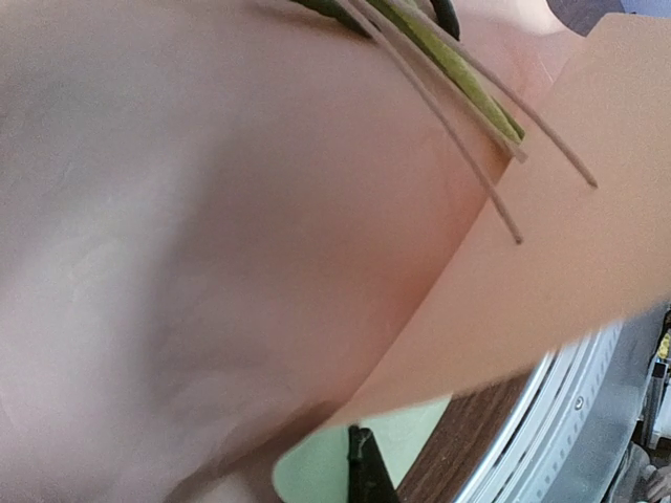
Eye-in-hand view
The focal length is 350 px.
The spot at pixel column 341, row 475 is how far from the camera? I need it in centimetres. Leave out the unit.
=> 7.3
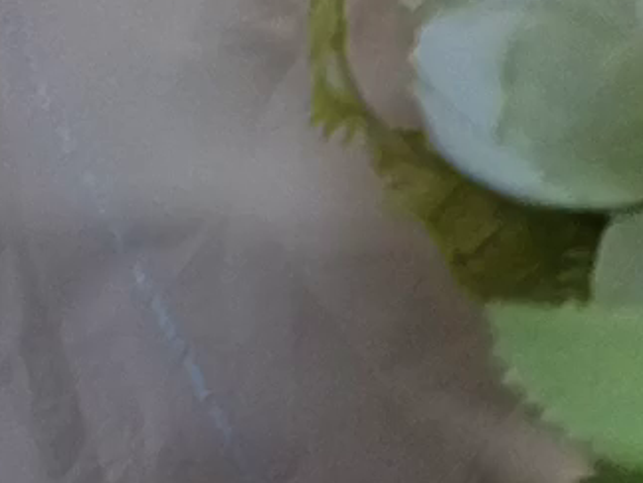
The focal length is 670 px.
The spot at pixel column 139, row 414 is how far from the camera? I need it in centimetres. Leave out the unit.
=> 9.0
